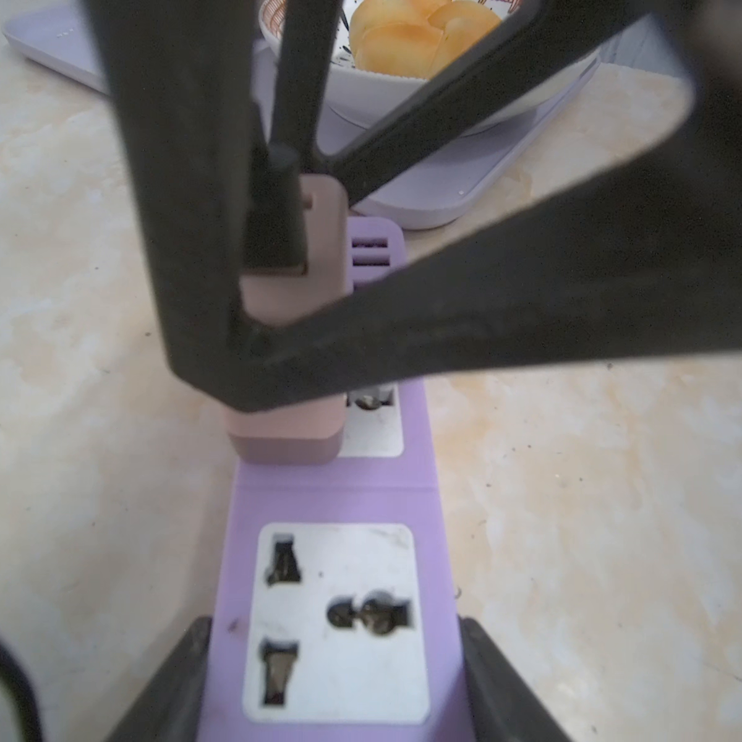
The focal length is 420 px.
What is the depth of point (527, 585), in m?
0.111
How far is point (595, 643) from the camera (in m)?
0.104
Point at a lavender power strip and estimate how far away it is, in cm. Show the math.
Pixel: (351, 490)
Endpoints: (222, 560), (448, 560)
Span in the image = 448 - 222 = 226 px
Real span ≈ 4.4 cm
Distance = focal length · real span / span in the image = 420 · 4.4 / 226 = 8.2 cm
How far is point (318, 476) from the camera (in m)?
0.090
